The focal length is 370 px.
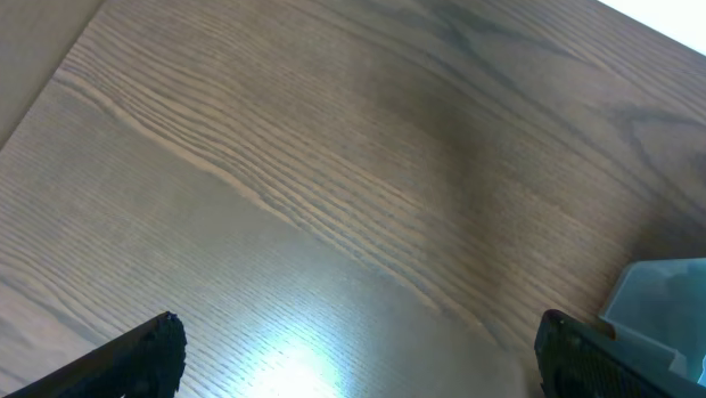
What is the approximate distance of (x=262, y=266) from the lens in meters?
0.353

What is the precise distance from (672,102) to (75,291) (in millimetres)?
614

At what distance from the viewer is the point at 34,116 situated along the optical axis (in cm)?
37.2

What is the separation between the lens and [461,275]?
0.349 metres

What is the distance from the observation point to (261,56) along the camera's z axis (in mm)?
375

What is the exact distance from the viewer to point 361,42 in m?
0.375

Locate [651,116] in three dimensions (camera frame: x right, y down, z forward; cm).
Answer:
(29.6, -8.1, 36.3)

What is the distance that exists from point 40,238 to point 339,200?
297 millimetres

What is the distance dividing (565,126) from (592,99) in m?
0.039

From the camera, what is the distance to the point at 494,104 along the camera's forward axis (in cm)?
36.7

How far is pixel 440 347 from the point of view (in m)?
0.342

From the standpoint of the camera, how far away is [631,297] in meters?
0.331

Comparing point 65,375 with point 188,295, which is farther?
point 188,295

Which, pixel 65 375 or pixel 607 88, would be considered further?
pixel 607 88

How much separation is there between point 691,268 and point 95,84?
56.6 centimetres

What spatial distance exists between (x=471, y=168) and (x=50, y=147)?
0.421m

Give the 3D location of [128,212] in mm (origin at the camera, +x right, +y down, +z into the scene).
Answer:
(-221, 13, 360)

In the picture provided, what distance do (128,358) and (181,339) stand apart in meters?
0.023

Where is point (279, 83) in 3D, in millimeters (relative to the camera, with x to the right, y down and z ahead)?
(-74, -116, 372)

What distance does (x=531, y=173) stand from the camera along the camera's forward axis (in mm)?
359
